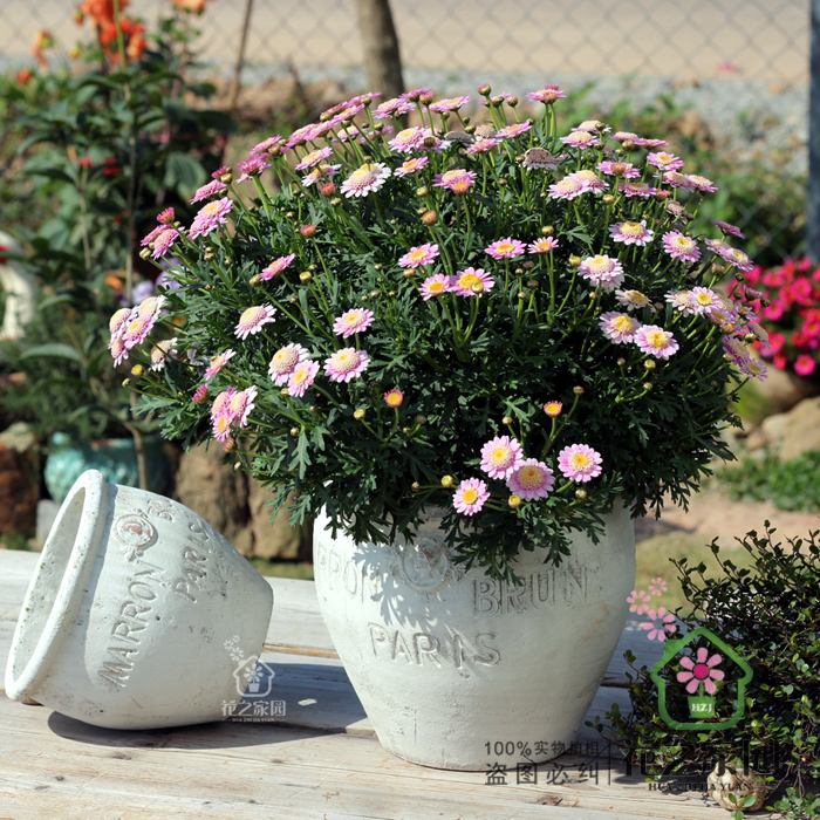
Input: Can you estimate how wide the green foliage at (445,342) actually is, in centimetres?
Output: 43.1 centimetres or so.
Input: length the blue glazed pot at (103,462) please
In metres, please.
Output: My estimate is 0.189 metres.
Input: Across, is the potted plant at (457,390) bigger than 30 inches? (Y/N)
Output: N.
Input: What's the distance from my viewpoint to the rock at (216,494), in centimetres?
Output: It's roughly 213.3 centimetres from the lens.
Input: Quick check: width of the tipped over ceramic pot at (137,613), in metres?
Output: I'd estimate 0.187 metres.
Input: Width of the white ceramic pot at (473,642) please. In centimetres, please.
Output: It measures about 21.1 centimetres.
